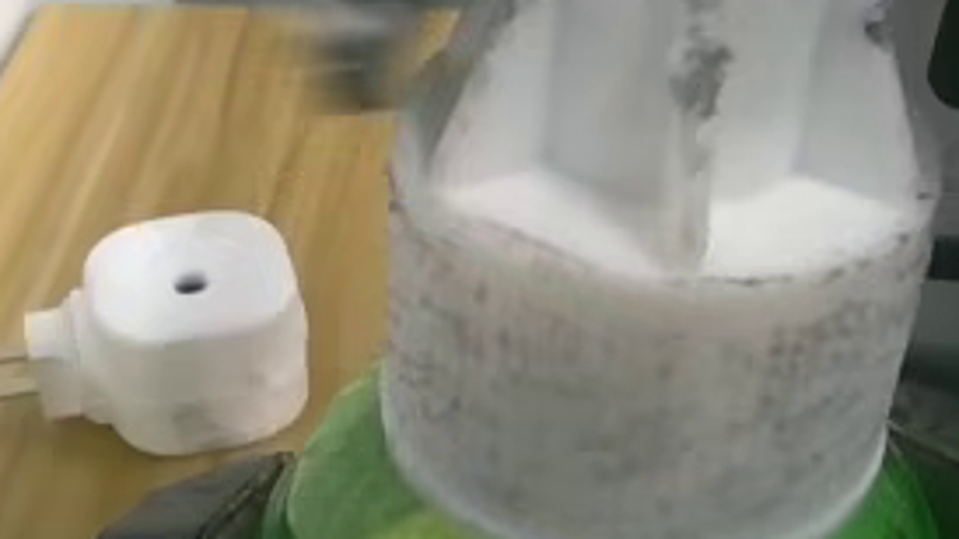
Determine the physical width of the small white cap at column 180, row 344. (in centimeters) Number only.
6.7
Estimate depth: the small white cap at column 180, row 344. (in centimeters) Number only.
32.7
